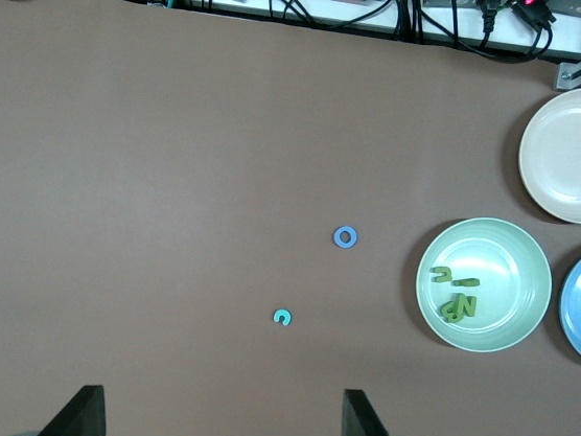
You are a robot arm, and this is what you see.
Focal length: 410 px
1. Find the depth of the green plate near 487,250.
Around 607 mm.
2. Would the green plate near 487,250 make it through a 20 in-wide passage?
Yes.
